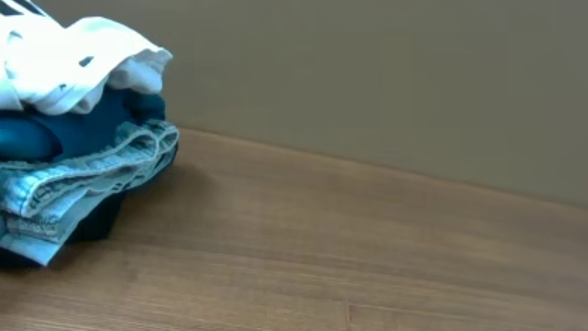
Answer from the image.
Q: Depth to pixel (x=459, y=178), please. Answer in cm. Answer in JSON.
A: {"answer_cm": 64.7}
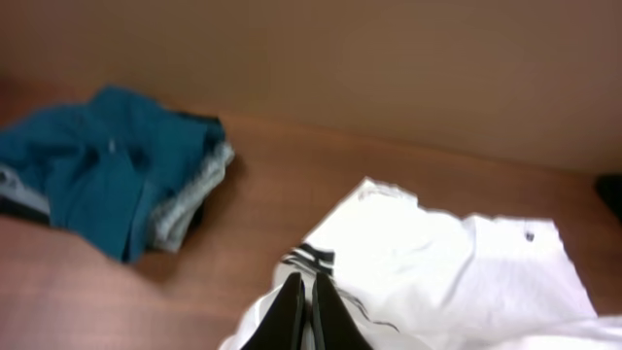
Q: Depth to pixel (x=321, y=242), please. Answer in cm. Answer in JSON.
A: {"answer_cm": 51.2}
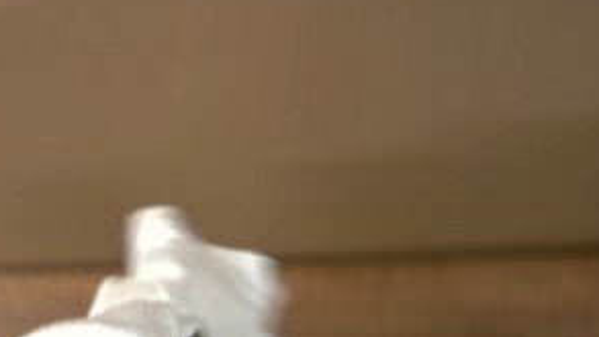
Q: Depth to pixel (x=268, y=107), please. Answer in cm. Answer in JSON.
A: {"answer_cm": 25.8}
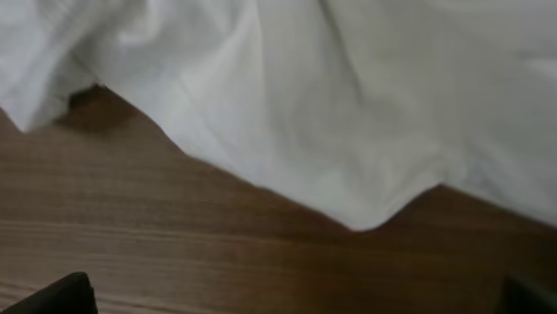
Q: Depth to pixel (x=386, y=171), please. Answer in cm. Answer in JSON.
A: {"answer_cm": 19.1}
